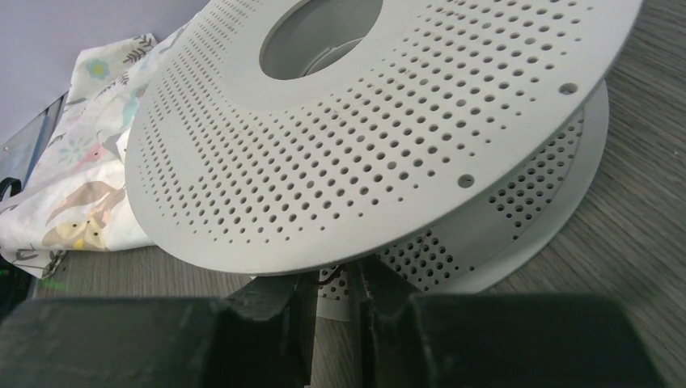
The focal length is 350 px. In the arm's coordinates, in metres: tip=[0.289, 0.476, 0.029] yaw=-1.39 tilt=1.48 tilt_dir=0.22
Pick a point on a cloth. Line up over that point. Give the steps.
Cloth: pixel (69, 213)
Where the gripper would land: (331, 240)
Offset right in the picture ≈ -0.194 m
Offset up in the picture ≈ 0.057 m
Picture right, in the arm's axes = (cos(yaw), sin(yaw)) = (cos(-1.39), sin(-1.39)) = (0.180, -0.984)
Picture up, in the arm's axes = (-sin(yaw), cos(yaw)) = (0.984, 0.180)
Move = offset right × picture right + offset up × picture up = -0.194 × (0.180, -0.984) + 0.057 × (0.984, 0.180) = (0.021, 0.201) m
Goal = tip + move = (0.289, 0.476) + (0.021, 0.201) = (0.310, 0.677) m
Length of the move = √(0.021² + 0.201²) = 0.202 m
Lined up before moving (within 0.02 m)? 0.202 ≥ 0.02, so no
